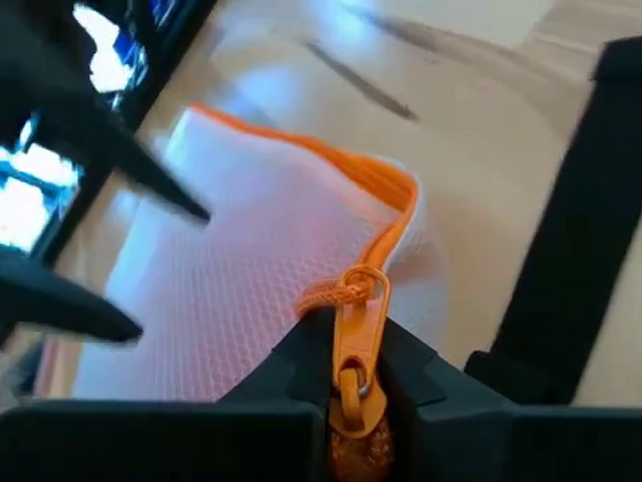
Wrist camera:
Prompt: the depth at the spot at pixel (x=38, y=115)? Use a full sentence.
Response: The spot at pixel (x=38, y=115) is at a depth of 9.1 cm.

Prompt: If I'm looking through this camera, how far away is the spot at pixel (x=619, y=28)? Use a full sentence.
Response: The spot at pixel (x=619, y=28) appears at a camera distance of 15.1 cm.

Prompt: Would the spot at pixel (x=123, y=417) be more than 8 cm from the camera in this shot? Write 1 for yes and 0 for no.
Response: 0

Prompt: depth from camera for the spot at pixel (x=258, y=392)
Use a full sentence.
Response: Relative to the camera, the spot at pixel (x=258, y=392) sits at a depth of 6.0 cm.

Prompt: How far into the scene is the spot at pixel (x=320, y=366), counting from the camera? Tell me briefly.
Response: The spot at pixel (x=320, y=366) sits 6.9 cm from the camera.

